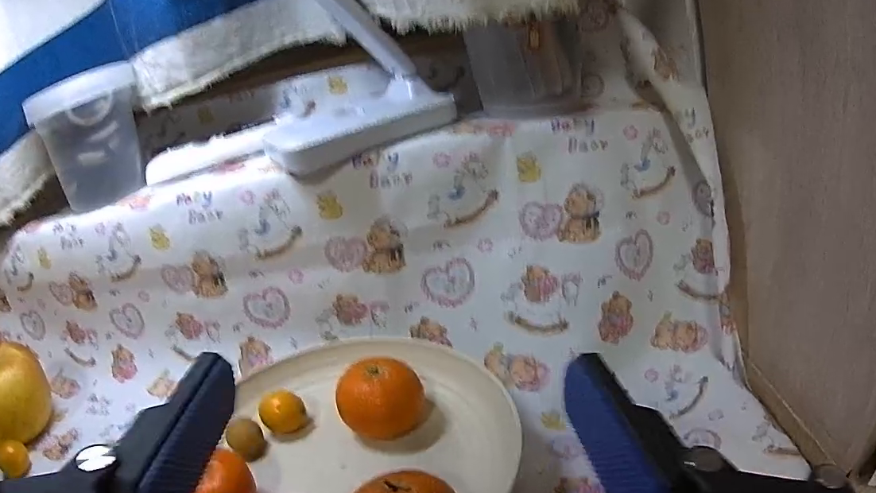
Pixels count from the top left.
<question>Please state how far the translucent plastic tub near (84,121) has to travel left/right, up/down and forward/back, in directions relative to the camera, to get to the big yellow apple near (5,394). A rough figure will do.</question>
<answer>left 2 inches, down 8 inches and back 2 inches</answer>
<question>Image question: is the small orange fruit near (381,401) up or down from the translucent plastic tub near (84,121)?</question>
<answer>down</answer>
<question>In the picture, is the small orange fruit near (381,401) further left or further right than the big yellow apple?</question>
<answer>right</answer>
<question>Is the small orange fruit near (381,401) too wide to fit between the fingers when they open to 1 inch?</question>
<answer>yep</answer>
